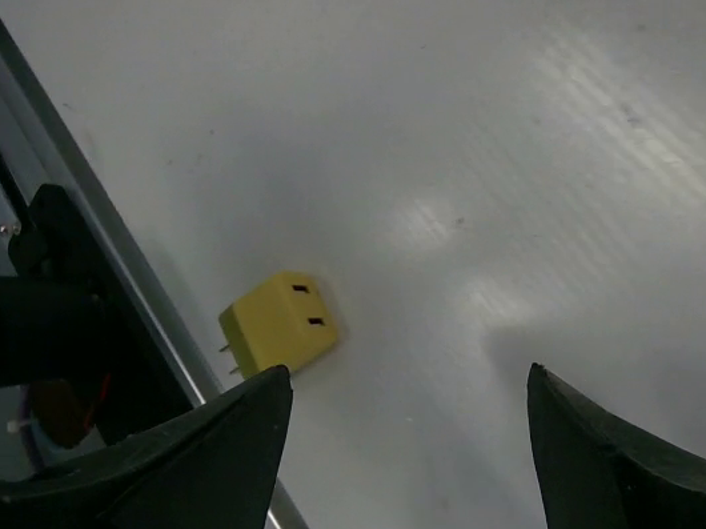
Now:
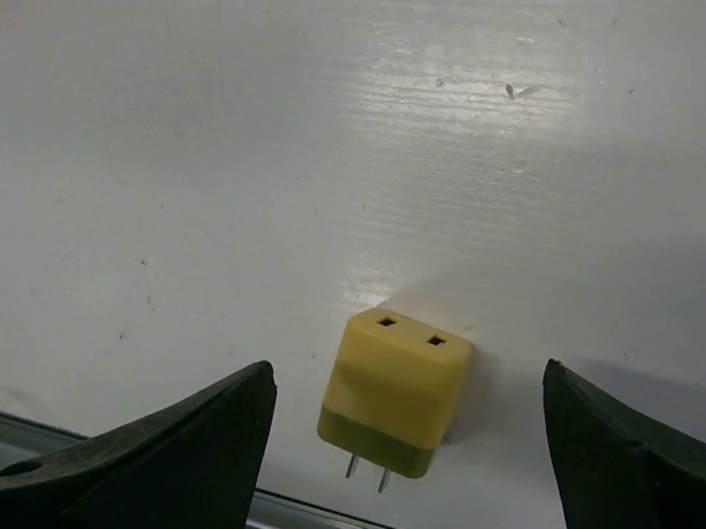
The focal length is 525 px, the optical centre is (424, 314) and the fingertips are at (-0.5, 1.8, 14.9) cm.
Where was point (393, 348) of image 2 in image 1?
[285, 308]
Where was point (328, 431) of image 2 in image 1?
[225, 320]
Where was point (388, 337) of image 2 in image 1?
[289, 302]
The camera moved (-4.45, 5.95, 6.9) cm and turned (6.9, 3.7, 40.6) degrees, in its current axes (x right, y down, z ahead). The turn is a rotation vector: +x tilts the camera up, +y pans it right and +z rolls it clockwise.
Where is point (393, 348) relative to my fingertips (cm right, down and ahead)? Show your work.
Same point in image 1: (285, 308)
Lens distortion: small
Without the rotation = (285, 308) rotated by (-6.9, -3.7, -40.6) degrees = (301, 474)
Parallax in y = 474 − 348 = 126 px
Pixels from centre = 474 − 314 = 160 px
Depth = (focal length × move down − pixels from centre × move ahead) / parallax = (525 × 5.95 − 160 × 6.9) / 126 = (3123.75 − 1104) / 126 = 2019.75 / 126 = 16.0 cm
Right of the camera = (x − centre x) × depth / focal length = (393 − 424) × 16.0 / 525 = -0.9 cm
Down from the camera = (y − centre y) × depth / focal length = (348 − 314) × 16.0 / 525 = 1.0 cm
From the fingertips = (right, down, depth) − fingertips = (-0.9, 1.0, 16.0) − (-0.5, 1.8, 14.9) = (-0.4, -0.8, 1.1) cm
Is that point where the fingertips would close? maybe
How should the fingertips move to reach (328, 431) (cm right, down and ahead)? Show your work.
Same point in image 1: (225, 320)
Lens distortion: small
Without the rotation = (225, 320) rotated by (-6.9, -3.7, -40.6) degrees = (260, 526)
Parallax in y = 526 − 431 = 95 px
Pixels from centre = 526 − 314 = 212 px
Depth = (focal length × move down − pixels from centre × move ahead) / parallax = (525 × 5.95 − 212 × 6.9) / 95 = (3123.75 − 1462.8) / 95 = 1660.95 / 95 = 17.5 cm
Right of the camera = (x − centre x) × depth / focal length = (328 − 424) × 17.5 / 525 = -3.2 cm
Down from the camera = (y − centre y) × depth / focal length = (431 − 314) × 17.5 / 525 = 3.9 cm
From the fingertips = (right, down, depth) − fingertips = (-3.2, 3.9, 17.5) − (-0.5, 1.8, 14.9) = (-2.7, 2.1, 2.6) cm
Is that point where the fingertips would close? no
